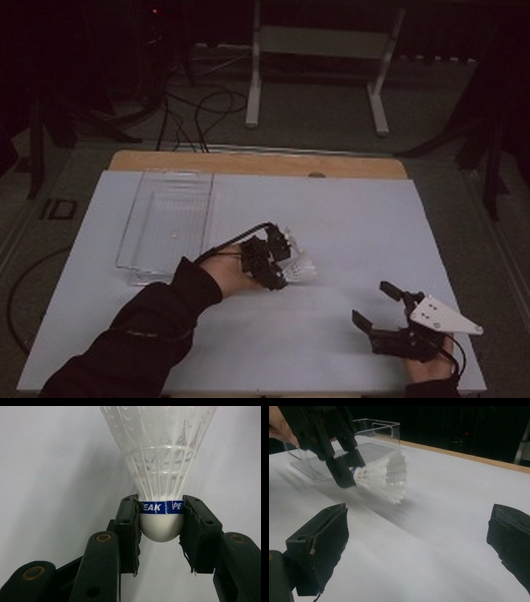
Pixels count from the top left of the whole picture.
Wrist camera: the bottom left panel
Work out how far the spot at pixel <107, 554> is from the camera's viewpoint. Tell me briefly.
Answer: Approximately 0.063 m.
Work out how far the spot at pixel <0, 537> is from the camera's viewpoint. Tell me briefly.
Answer: Approximately 0.161 m.
Work out how far the spot at pixel <185, 464> is from the camera's viewpoint. Tell me briefly.
Answer: Approximately 0.082 m.
Work out how far the shuttlecock located at <162, 467> is from the camera's viewpoint. Tell me briefly.
Answer: Approximately 0.080 m.
Work out how far the spot at pixel <197, 464> is from the camera's viewpoint. Tell me briefly.
Answer: Approximately 0.162 m.
Work out how far the spot at pixel <49, 581> is from the camera's viewpoint. Tell me briefly.
Answer: Approximately 0.057 m.
Estimate depth: the spot at pixel <211, 568>. Tell me briefly.
Answer: Depth: 0.077 m.
